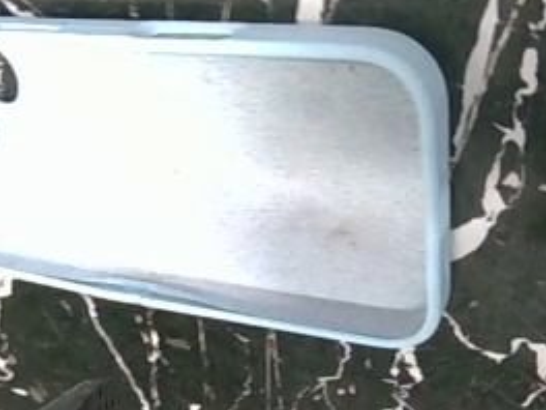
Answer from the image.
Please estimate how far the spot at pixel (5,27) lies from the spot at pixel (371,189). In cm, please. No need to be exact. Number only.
9
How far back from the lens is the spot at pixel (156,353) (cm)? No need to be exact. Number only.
25
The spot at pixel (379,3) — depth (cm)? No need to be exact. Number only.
16
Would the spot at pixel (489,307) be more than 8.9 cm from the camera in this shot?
Yes.
